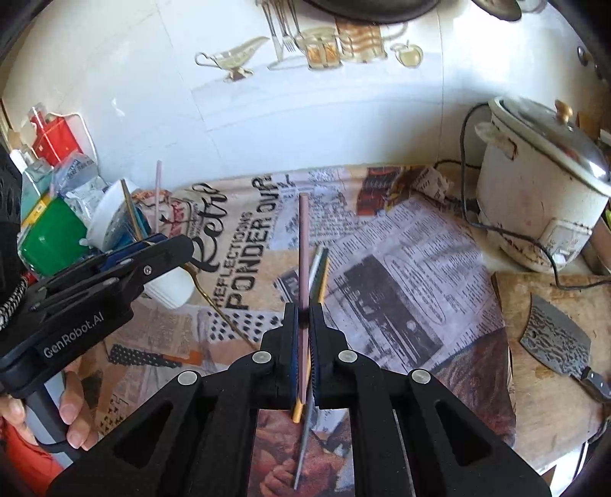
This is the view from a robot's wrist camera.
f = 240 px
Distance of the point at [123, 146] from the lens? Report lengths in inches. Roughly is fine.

16 in

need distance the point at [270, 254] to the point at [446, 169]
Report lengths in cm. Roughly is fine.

36 cm

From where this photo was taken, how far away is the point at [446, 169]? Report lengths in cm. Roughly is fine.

36 cm

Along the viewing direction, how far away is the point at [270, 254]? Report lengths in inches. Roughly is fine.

15 in

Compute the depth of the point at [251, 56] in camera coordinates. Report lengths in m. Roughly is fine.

0.28 m

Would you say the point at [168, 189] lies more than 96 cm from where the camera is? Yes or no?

No

